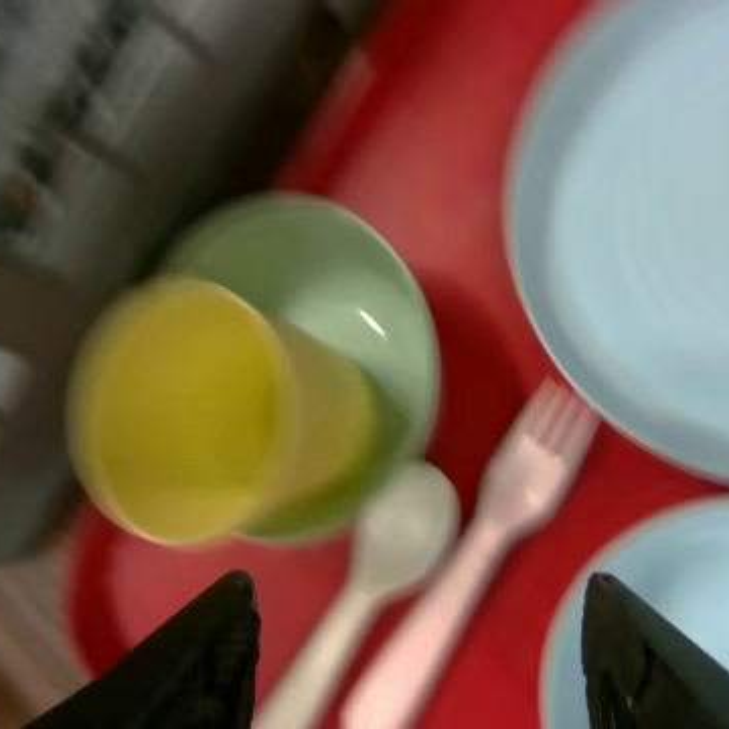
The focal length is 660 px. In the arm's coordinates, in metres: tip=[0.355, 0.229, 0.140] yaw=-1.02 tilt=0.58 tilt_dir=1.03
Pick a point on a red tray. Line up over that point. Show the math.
Red tray: pixel (399, 154)
Where the gripper would land: (538, 491)
Offset right in the picture ≈ -0.056 m
Offset up in the picture ≈ 0.133 m
Picture right, in the arm's axes = (cos(yaw), sin(yaw)) = (cos(-1.02), sin(-1.02)) = (0.523, -0.852)
Picture up, in the arm's axes = (-sin(yaw), cos(yaw)) = (0.852, 0.523)
Move = offset right · picture right + offset up · picture up = -0.056 · (0.523, -0.852) + 0.133 · (0.852, 0.523) = (0.084, 0.117) m
Goal = tip + move = (0.355, 0.229) + (0.084, 0.117) = (0.439, 0.346) m
Distance to move = √(0.084² + 0.117²) = 0.144 m
Lined up to begin with (within 0.02 m)? 0.144 ≥ 0.02, so no
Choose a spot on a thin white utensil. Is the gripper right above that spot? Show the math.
Thin white utensil: pixel (543, 448)
Where the gripper would land: (538, 491)
Offset right in the picture ≈ 0.002 m
Offset up in the picture ≈ 0.015 m
Picture right, in the arm's axes = (cos(yaw), sin(yaw)) = (cos(-1.02), sin(-1.02)) = (0.523, -0.852)
Picture up, in the arm's axes = (-sin(yaw), cos(yaw)) = (0.852, 0.523)
Move = offset right · picture right + offset up · picture up = 0.002 · (0.523, -0.852) + 0.015 · (0.852, 0.523) = (0.014, 0.006) m
Goal = tip + move = (0.355, 0.229) + (0.014, 0.006) = (0.369, 0.235) m
Distance to move = √(0.014² + 0.006²) = 0.015 m
Lined up (within 0.02 m)? 0.015 < 0.02, so yes
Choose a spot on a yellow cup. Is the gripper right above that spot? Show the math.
Yellow cup: pixel (219, 408)
Where the gripper would land: (538, 491)
Offset right in the picture ≈ -0.107 m
Offset up in the picture ≈ 0.029 m
Picture right, in the arm's axes = (cos(yaw), sin(yaw)) = (cos(-1.02), sin(-1.02)) = (0.523, -0.852)
Picture up, in the arm's axes = (-sin(yaw), cos(yaw)) = (0.852, 0.523)
Move = offset right · picture right + offset up · picture up = -0.107 · (0.523, -0.852) + 0.029 · (0.852, 0.523) = (-0.031, 0.106) m
Goal = tip + move = (0.355, 0.229) + (-0.031, 0.106) = (0.324, 0.335) m
Distance to move = √((-0.031)² + 0.106²) = 0.110 m
Lined up (within 0.02 m)? 0.110 ≥ 0.02, so no
